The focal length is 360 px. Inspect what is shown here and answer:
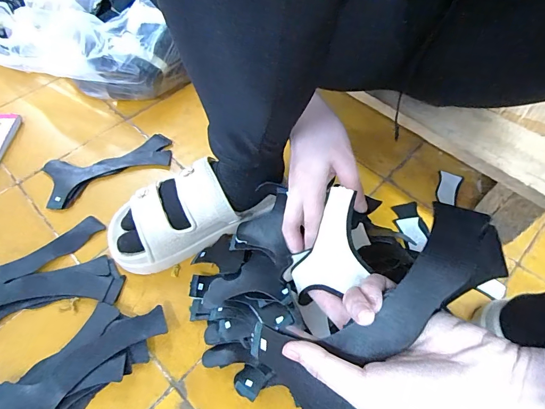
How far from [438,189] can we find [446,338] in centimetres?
37.4

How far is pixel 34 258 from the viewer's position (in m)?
0.453

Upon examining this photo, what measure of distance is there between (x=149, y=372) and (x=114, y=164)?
0.321 m

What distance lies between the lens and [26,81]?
66.8 centimetres

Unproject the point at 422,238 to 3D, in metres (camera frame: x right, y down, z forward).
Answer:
(0.196, 0.045, 0.480)

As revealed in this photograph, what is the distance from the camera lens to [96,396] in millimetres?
370

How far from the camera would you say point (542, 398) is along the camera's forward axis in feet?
0.576

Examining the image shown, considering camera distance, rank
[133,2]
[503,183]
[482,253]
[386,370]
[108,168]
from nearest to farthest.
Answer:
[386,370] → [482,253] → [503,183] → [108,168] → [133,2]

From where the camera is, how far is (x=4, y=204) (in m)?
0.512

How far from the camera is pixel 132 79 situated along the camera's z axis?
1.879 feet

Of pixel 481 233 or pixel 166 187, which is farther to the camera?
pixel 166 187

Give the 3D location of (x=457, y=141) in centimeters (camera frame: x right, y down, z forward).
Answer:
(22.6, -7.7, 45.0)

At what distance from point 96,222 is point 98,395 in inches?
8.93

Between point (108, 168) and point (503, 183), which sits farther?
point (108, 168)

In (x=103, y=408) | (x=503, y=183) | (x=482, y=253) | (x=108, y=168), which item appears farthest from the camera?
(x=108, y=168)

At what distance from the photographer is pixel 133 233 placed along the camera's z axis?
421 millimetres

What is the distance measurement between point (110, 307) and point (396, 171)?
1.455 ft

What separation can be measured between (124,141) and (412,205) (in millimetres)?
464

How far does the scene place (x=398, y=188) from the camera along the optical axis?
1.777 ft

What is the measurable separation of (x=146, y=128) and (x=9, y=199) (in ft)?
0.774

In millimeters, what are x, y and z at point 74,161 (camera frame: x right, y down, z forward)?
(-321, -70, 558)

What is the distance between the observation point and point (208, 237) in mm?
454

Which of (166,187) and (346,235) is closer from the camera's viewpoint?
(346,235)
